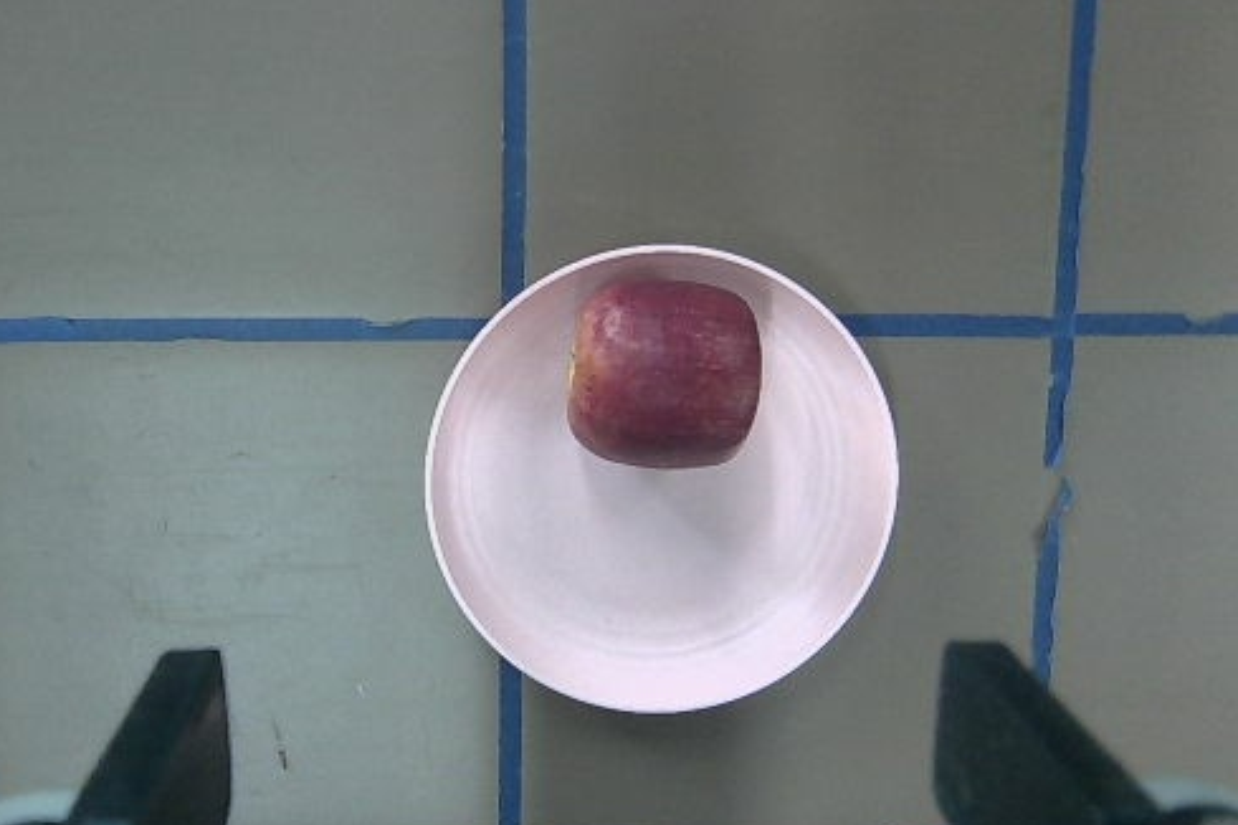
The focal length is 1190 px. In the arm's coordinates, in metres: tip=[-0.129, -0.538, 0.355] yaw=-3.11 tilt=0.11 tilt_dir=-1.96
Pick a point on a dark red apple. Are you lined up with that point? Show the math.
Dark red apple: pixel (669, 373)
Spot straight below the gripper: (504, 399)
Error right in the picture ≈ 0.059 m
Error up in the picture ≈ 0.015 m
Picture right, in the arm's axes = (cos(yaw), sin(yaw)) = (cos(-3.11), sin(-3.11)) = (-1.000, -0.032)
Picture up, in the arm's axes = (-sin(yaw), cos(yaw)) = (0.032, -1.000)
Move = error right × picture right + error up × picture up = 0.059 × (-1.000, -0.032) + 0.015 × (0.032, -1.000) = (-0.059, -0.017) m
Target = tip + move = (-0.129, -0.538) + (-0.059, -0.017) = (-0.188, -0.555) m
Distance to move = √((-0.059)² + (-0.017)²) = 0.061 m
Lined up (within 0.02 m)? 0.061 ≥ 0.02, so no
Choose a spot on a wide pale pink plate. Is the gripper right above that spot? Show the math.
Wide pale pink plate: pixel (654, 598)
Spot straight below the gripper: (504, 399)
Error right in the picture ≈ 0.065 m
Error up in the picture ≈ -0.091 m
Picture right, in the arm's axes = (cos(yaw), sin(yaw)) = (cos(-3.11), sin(-3.11)) = (-1.000, -0.032)
Picture up, in the arm's axes = (-sin(yaw), cos(yaw)) = (0.032, -1.000)
Move = error right × picture right + error up × picture up = 0.065 × (-1.000, -0.032) + (-0.091) × (0.032, -1.000) = (-0.068, 0.089) m
Target = tip + move = (-0.129, -0.538) + (-0.068, 0.089) = (-0.197, -0.449) m
Distance to move = √((-0.068)² + 0.089²) = 0.112 m
Lined up (within 0.02 m)? 0.112 ≥ 0.02, so no
